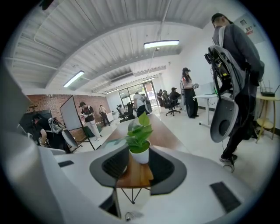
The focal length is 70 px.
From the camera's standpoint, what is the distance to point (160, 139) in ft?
1.301

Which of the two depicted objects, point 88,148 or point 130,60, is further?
point 130,60

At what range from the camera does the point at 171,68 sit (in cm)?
364.3

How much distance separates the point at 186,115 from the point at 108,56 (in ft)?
12.423

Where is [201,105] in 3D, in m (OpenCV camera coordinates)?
(2.748, -0.258, 2.335)

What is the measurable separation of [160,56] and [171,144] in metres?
3.668

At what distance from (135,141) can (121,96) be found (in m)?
5.036

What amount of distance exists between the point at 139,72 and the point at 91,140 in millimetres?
5022

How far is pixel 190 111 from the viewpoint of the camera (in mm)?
1951

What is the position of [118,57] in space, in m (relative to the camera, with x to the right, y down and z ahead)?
(-0.862, -2.222, 2.214)

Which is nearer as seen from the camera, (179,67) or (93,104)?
(179,67)

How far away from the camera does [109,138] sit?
2.027 ft

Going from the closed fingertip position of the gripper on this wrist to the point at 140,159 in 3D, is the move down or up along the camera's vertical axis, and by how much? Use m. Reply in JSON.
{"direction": "down", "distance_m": 0.154}

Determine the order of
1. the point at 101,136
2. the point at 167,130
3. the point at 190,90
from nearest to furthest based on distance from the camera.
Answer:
the point at 167,130
the point at 190,90
the point at 101,136

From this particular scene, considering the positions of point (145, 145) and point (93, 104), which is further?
point (93, 104)

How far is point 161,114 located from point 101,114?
3897 mm

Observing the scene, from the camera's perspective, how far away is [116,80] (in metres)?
3.750

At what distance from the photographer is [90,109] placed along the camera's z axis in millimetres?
2352

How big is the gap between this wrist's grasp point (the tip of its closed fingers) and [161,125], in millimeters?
547

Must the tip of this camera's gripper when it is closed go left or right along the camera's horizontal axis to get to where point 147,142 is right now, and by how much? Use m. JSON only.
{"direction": "right", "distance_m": 0.040}

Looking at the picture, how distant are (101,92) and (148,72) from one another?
3865 mm

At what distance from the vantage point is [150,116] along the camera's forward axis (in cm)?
96.1

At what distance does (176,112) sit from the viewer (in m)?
2.922

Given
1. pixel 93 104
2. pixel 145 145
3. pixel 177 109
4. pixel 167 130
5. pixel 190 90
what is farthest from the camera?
pixel 93 104

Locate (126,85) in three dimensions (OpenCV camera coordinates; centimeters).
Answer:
(-96.6, -201.6, 481.3)

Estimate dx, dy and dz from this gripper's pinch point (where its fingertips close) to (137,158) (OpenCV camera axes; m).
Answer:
(-0.004, 0.144, 0.138)

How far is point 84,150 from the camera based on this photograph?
172.5 cm
